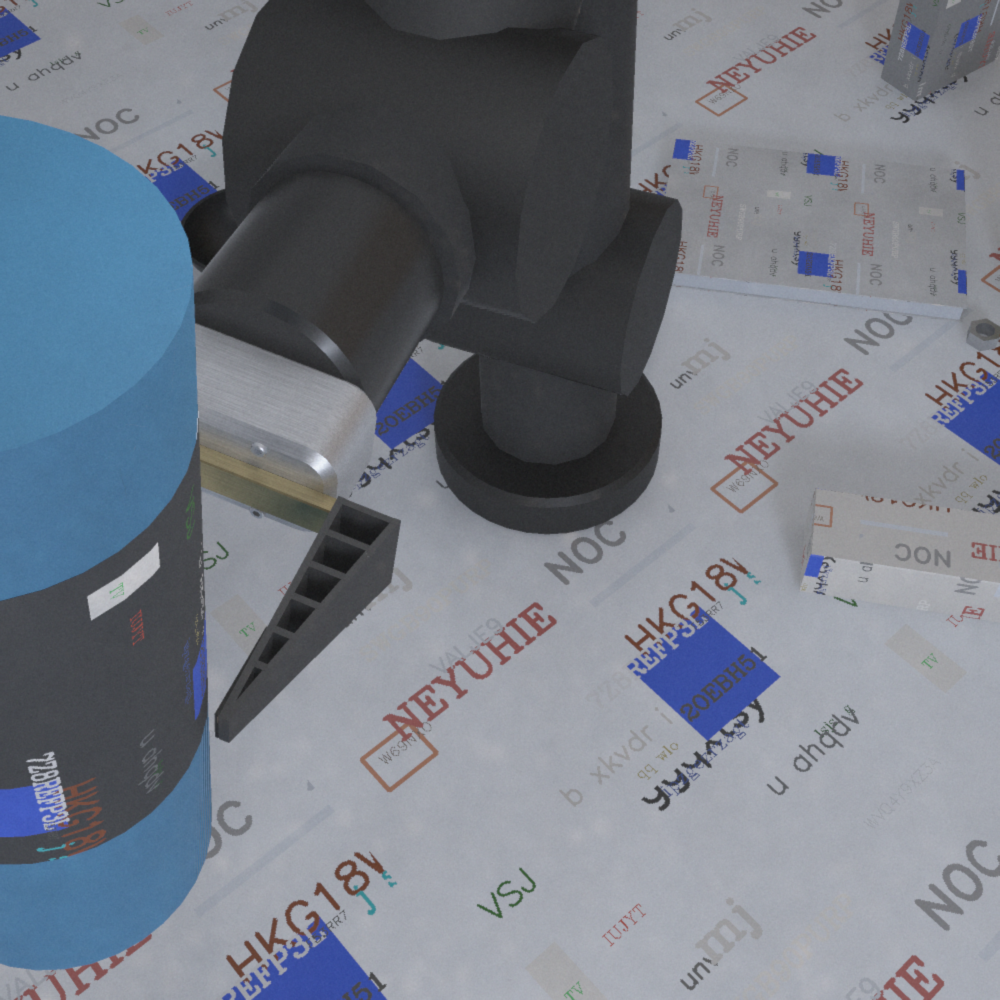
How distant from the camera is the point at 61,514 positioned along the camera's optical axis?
0.229m

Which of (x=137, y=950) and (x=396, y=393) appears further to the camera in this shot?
(x=396, y=393)

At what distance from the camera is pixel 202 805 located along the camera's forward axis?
1.250ft

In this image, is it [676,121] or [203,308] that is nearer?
[203,308]

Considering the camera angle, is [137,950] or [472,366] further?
[472,366]

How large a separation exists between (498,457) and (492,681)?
0.455 feet

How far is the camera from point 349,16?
48.3 centimetres

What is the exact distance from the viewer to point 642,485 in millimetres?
818

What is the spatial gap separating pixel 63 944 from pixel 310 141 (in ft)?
0.881

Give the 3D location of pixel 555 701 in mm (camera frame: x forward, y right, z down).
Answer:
(744, 31, 113)

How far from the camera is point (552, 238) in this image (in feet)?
1.671

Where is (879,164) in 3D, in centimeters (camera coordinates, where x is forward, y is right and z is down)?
(99.5, 28.4, -25.1)

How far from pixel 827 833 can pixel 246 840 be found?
30.4 centimetres

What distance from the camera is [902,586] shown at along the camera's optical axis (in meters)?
0.760

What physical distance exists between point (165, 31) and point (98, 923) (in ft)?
3.096

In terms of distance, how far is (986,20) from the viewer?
1.043m

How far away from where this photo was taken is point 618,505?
2.649 feet
